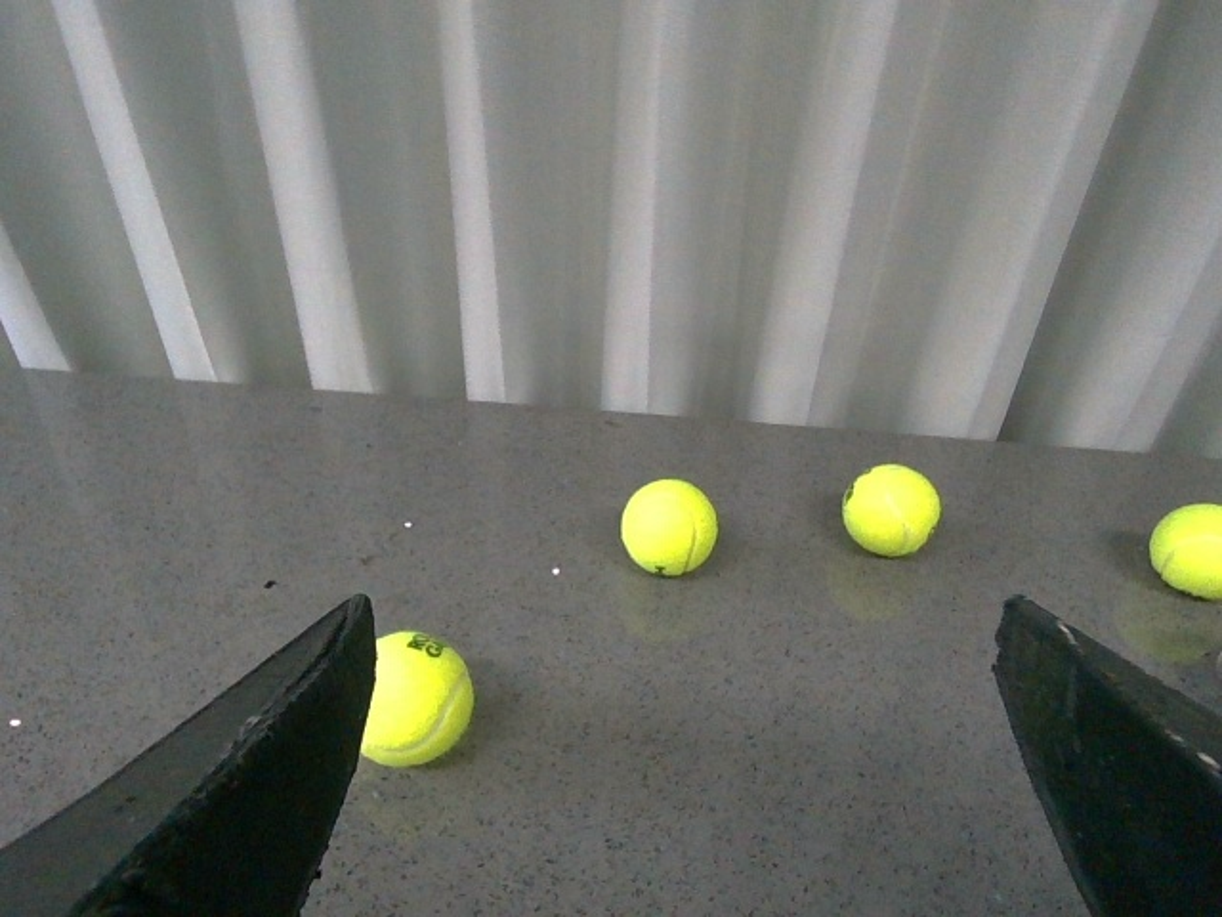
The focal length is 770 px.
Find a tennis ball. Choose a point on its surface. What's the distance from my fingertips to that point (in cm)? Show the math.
Where the fingertips would meet: at (676, 630), depth ≈ 10.2 cm
Tennis ball: at (419, 700), depth ≈ 36.7 cm
Ahead = object depth - fingertip depth = 36.7 - 10.2 = 26.5 cm
Right of the fingertips ≈ -10.1 cm
Down from the fingertips ≈ 9.0 cm
Total distance = √(ahead² + right² + down²) = √(26.5² + (-10.1)² + 9.0²) = 29.8 cm
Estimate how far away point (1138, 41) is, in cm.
56.1
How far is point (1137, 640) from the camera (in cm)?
50.8
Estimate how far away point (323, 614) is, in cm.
48.5
